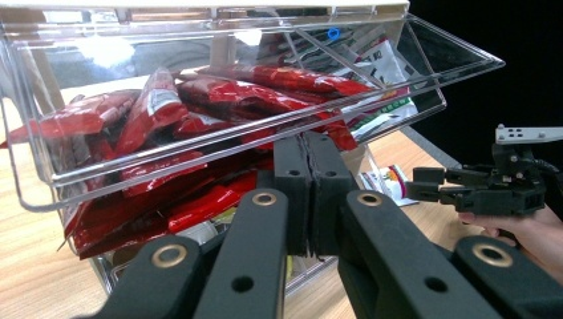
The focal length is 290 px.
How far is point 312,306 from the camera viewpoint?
11.76 inches

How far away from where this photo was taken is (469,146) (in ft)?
3.872

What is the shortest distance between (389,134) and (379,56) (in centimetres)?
32.8

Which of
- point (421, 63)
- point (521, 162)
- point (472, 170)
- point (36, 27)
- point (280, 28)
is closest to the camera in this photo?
point (36, 27)

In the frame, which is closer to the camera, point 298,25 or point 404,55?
point 298,25

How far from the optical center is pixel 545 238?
0.311 metres

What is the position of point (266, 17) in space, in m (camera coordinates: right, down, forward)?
(-0.008, -0.084, 0.170)

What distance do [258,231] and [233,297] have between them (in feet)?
0.057

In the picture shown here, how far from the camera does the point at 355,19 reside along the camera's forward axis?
0.215 m

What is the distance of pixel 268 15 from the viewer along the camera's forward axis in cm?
17.0

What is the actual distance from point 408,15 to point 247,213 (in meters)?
0.245

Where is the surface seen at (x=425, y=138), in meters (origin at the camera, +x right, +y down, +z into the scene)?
(0.664, -0.091, 1.307)

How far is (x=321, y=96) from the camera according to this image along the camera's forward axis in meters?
0.139

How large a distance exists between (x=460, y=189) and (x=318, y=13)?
0.274m

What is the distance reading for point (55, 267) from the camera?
268 mm

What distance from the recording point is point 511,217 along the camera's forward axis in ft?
1.066

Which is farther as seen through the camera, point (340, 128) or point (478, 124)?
point (478, 124)

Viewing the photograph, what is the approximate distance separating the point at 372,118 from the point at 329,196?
0.427 feet

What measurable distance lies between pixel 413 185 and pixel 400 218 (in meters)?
0.343

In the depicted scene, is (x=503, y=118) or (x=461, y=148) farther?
(x=461, y=148)

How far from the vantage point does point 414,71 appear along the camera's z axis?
0.768 feet

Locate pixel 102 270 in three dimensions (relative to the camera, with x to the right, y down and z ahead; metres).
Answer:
(-0.110, 0.069, 0.177)

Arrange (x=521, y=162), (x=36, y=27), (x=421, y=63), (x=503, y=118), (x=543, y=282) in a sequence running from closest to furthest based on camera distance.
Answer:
(x=543, y=282), (x=36, y=27), (x=421, y=63), (x=521, y=162), (x=503, y=118)
